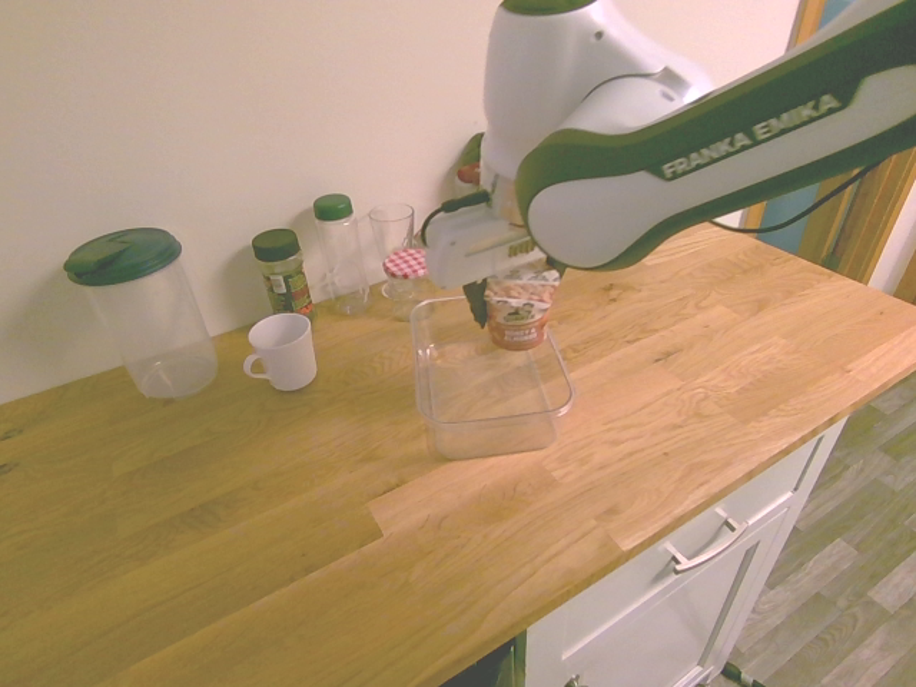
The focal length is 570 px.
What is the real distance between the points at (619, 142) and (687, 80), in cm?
11.7
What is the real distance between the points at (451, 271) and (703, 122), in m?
0.293
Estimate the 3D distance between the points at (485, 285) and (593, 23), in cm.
27.3
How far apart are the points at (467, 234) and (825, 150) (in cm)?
29.8
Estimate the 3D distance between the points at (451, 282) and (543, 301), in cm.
15.0
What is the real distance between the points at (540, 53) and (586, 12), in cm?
4.0
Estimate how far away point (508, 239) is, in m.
0.551
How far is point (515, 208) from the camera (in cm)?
38.4
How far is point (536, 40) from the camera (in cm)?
38.4
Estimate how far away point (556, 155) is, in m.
0.349
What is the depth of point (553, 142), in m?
0.364
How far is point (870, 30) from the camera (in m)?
0.243
